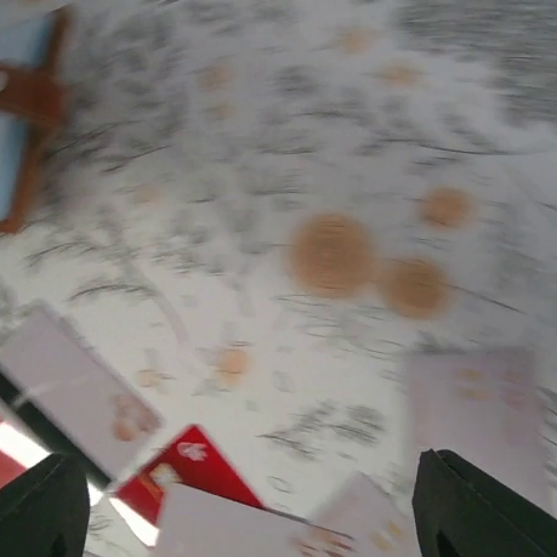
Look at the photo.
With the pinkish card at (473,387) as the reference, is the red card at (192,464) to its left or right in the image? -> Left.
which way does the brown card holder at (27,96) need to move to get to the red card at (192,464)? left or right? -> Right.
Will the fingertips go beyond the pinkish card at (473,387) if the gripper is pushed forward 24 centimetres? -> Yes.
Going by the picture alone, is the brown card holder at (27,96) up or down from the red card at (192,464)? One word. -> Up.
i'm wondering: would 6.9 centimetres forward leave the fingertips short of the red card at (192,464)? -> Yes.
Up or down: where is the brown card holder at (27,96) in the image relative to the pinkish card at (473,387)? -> Up.
